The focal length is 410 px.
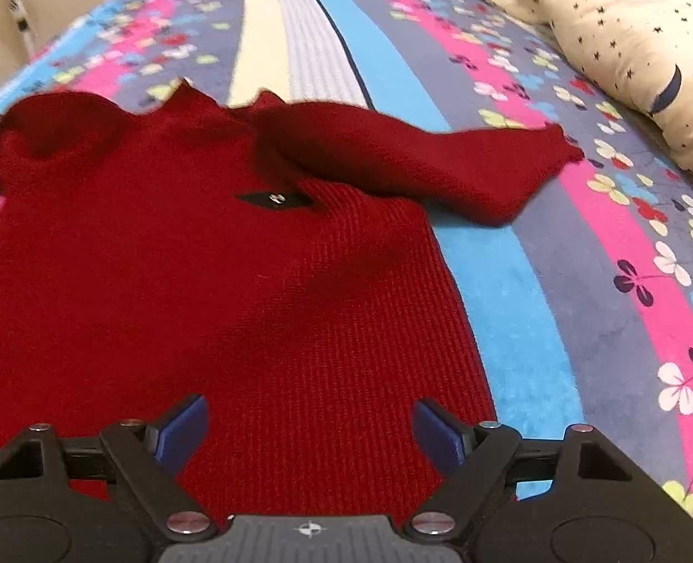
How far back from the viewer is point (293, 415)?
0.263m

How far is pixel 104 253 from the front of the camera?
334mm

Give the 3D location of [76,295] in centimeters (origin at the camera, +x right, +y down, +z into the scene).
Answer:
(-23.1, 0.9, 30.4)

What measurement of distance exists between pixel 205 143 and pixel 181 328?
0.241m

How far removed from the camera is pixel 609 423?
0.287m

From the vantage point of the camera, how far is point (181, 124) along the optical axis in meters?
0.447

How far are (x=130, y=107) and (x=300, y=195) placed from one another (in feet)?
1.231

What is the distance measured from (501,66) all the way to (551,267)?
603 millimetres

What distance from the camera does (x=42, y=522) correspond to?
44 mm

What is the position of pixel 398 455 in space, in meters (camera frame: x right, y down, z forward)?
(0.035, 0.111, 0.250)

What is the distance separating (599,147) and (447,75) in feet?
0.988

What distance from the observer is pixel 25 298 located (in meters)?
0.295

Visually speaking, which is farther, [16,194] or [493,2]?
[493,2]

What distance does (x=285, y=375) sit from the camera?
280mm

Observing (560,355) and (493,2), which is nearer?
(560,355)

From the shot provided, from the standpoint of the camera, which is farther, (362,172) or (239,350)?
(362,172)

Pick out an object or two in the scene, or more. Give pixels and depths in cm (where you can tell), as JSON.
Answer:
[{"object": "flowered bed blanket", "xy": [593, 277], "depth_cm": 38.5}, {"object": "star-patterned pillow", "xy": [649, 55]}, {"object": "small red knit sweater", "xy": [182, 288], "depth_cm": 31.8}]

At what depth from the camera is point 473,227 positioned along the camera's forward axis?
0.407 m
